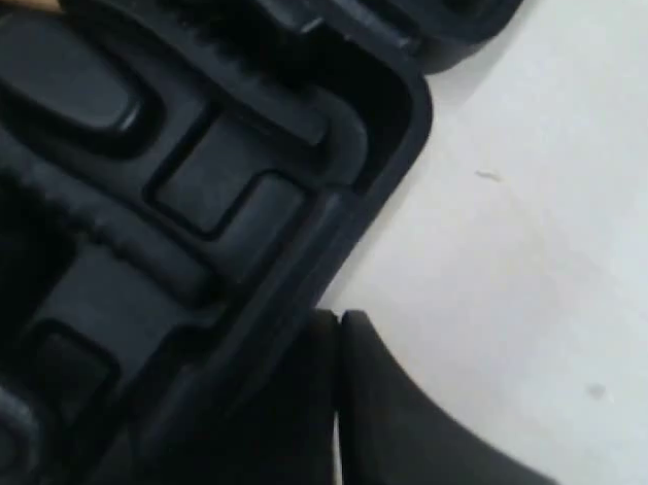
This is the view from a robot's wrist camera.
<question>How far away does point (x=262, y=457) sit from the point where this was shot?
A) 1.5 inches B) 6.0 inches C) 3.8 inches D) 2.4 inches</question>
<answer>D</answer>
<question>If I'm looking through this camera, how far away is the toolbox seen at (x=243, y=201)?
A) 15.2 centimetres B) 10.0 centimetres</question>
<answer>B</answer>
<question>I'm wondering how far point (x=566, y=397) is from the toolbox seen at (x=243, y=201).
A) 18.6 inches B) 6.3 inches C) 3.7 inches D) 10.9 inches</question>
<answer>C</answer>
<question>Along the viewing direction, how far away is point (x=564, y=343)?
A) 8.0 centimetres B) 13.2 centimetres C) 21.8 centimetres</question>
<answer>B</answer>
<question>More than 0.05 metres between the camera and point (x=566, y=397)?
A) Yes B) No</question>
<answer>A</answer>
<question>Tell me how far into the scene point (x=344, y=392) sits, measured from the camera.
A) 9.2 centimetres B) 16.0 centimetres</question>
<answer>A</answer>
